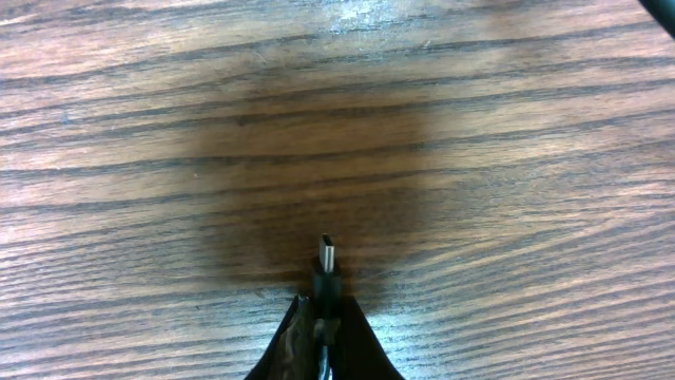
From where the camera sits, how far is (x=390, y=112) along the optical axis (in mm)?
85

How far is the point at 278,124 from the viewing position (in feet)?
0.281

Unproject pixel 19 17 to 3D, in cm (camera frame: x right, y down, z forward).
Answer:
(-7.3, -4.0, 7.9)

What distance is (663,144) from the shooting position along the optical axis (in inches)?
3.48

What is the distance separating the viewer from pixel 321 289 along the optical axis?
0.300ft

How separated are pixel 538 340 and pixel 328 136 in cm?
8.8

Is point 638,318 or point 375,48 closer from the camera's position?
point 375,48

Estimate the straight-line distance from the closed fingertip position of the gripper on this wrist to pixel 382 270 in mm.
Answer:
18

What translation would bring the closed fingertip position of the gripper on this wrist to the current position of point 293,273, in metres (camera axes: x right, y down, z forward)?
(-0.011, -0.011, 0.002)

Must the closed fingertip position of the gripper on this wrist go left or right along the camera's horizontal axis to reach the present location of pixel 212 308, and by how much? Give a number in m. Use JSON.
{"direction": "left", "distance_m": 0.035}

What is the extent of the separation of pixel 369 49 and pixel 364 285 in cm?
6.3

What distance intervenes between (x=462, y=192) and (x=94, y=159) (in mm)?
96

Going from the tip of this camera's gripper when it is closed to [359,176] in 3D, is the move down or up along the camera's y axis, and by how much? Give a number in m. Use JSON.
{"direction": "up", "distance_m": 0.038}

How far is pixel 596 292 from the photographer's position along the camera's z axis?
3.90 inches

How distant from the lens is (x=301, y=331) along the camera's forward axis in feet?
0.229

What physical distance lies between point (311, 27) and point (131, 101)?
48mm

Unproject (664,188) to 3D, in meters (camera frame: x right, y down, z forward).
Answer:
(0.089, 0.000, 0.091)

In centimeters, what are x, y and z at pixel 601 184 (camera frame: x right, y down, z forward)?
(7.2, -0.1, 9.1)

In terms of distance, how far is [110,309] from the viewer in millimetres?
99

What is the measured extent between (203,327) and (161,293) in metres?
0.016

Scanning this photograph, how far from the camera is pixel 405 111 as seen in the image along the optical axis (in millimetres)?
85

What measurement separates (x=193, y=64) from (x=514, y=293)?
4.20 inches

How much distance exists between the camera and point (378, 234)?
94 mm
